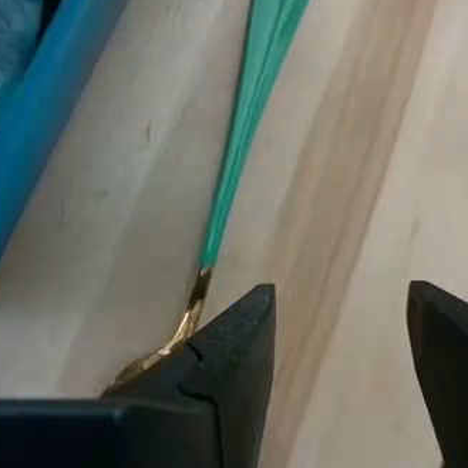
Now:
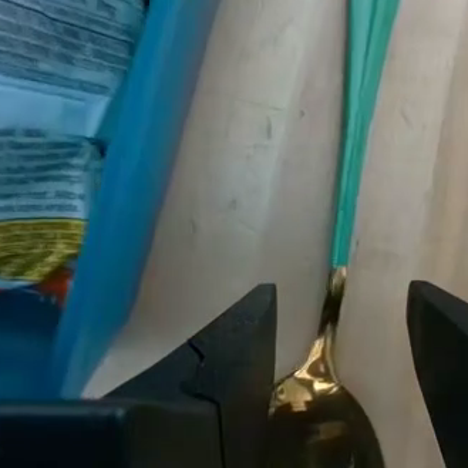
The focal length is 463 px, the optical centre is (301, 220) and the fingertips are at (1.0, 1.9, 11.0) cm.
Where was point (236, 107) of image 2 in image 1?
[122, 109]
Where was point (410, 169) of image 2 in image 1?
[267, 186]
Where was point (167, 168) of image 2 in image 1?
[44, 154]
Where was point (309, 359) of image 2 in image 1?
[174, 338]
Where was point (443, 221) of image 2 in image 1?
[287, 234]
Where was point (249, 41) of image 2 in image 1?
[144, 55]
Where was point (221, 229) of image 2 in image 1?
[89, 215]
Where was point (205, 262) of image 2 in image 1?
[69, 242]
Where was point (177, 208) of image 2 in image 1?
[48, 192]
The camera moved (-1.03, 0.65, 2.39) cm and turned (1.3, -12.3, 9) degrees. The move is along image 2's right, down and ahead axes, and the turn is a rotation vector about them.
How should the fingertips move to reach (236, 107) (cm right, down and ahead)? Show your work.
Match in image 1: (122, 109)
Lens distortion: small
With the camera's turn undone = (122, 109) rotated by (-1.3, 12.3, -9) degrees = (216, 146)
Shift in y = 146 - 107 = 39 px
Pixels from centre = 146 - 220 = -74 px
Depth = (focal length * move down - pixels from centre * move ahead) / shift = (463 * 0.65 - (-74) * 2.39) / 39 = (300.95 - (-176.86)) / 39 = 477.81 / 39 = 12.3 cm
Right of the camera = (x - centre x) * depth / focal length = (236 - 301) * 12.3 / 463 = -1.7 cm
Down from the camera = (y - centre y) * depth / focal length = (107 - 220) * 12.3 / 463 = -3.0 cm
Offset = (right, down, depth) - fingertips = (-1.7, -3.0, 12.3) - (1.0, 1.9, 11.0) = (-2.7, -4.9, 1.3) cm
Would the fingertips close on that exact spot? no
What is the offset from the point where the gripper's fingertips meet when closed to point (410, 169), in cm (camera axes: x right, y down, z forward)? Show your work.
Match in image 1: (267, 186)
Lens distortion: small
With the camera's turn undone = (267, 186) rotated by (-1.3, 12.3, -9) degrees = (362, 194)
Shift in x = 362 - 410 = -48 px
Pixels from centre = 362 - 301 = 61 px
Depth = (focal length * move right - pixels from centre * move ahead) / shift = (463 * (-1.03) - 61 * 2.39) / (-48) = (-476.89 - 145.79) / (-48) = -622.68 / (-48) = 13.0 cm
Right of the camera = (x - centre x) * depth / focal length = (410 - 301) * 13.0 / 463 = 3.1 cm
Down from the camera = (y - centre y) * depth / focal length = (169 - 220) * 13.0 / 463 = -1.4 cm
Offset = (right, down, depth) - fingertips = (3.1, -1.4, 13.0) - (1.0, 1.9, 11.0) = (2.1, -3.3, 2.0) cm
Would the fingertips close on that exact spot? no
